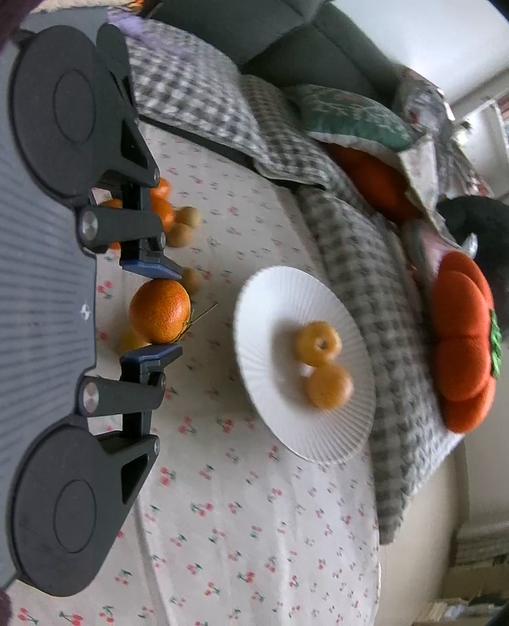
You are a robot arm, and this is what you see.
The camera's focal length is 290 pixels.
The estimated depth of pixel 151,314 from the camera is 124 mm.
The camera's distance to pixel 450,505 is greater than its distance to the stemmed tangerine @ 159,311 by 1155 mm.
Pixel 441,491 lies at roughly 1255 mm from the camera.
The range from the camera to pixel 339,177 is 545 mm.
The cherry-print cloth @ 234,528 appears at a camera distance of 200 mm.
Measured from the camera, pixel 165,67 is 337 mm away.
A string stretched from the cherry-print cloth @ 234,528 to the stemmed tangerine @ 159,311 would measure 205 mm.
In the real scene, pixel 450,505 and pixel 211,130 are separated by 2393 mm, point to point.
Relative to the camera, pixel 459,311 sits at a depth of 391 mm.
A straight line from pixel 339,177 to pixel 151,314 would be 563 mm long.
